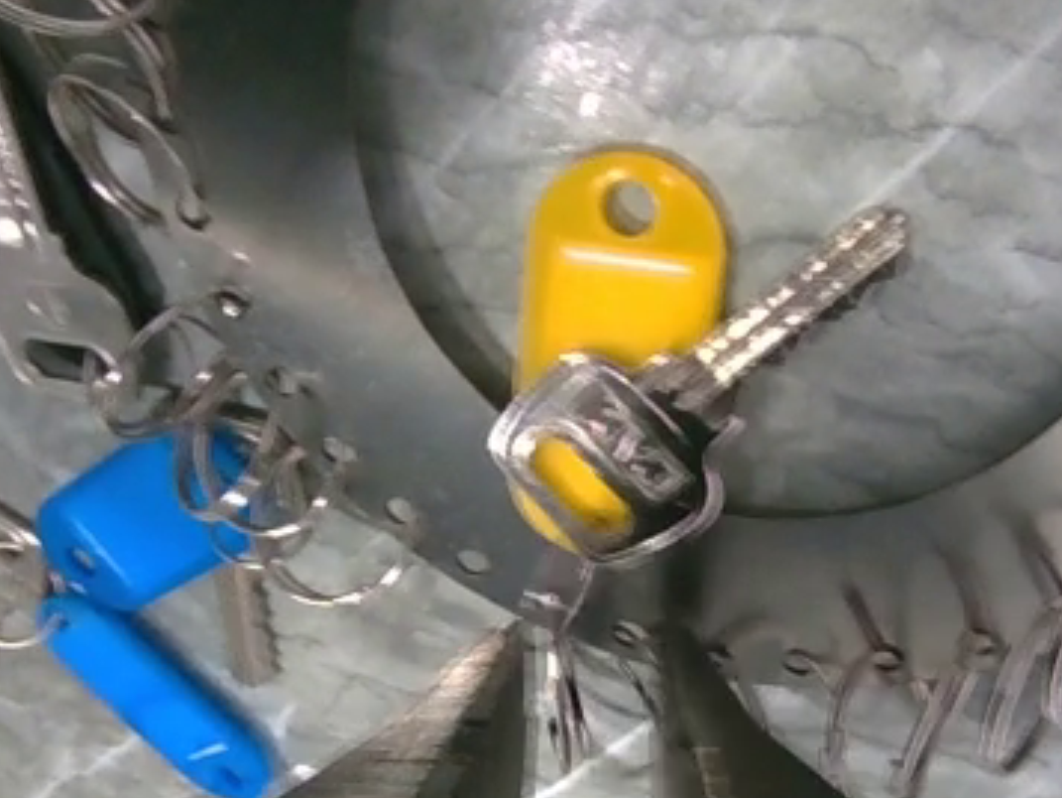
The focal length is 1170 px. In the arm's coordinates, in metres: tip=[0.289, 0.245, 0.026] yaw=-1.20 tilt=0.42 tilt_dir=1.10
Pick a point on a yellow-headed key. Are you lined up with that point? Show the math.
Yellow-headed key: pixel (608, 302)
Spot straight below the gripper: (615, 594)
Gap right in the image ≈ 0.001 m
Gap up in the image ≈ 0.044 m
Image right, in the arm's axes = (cos(yaw), sin(yaw)) = (cos(-1.20), sin(-1.20)) = (0.362, -0.932)
Image up, in the arm's axes = (-sin(yaw), cos(yaw)) = (0.932, 0.362)
Move = gap right × image right + gap up × image up = 0.001 × (0.362, -0.932) + 0.044 × (0.932, 0.362) = (0.041, 0.015) m
New position = tip + move = (0.289, 0.245) + (0.041, 0.015) = (0.330, 0.260) m
Distance to move = √(0.041² + 0.015²) = 0.044 m
Lined up (within 0.02 m)? 0.044 ≥ 0.02, so no
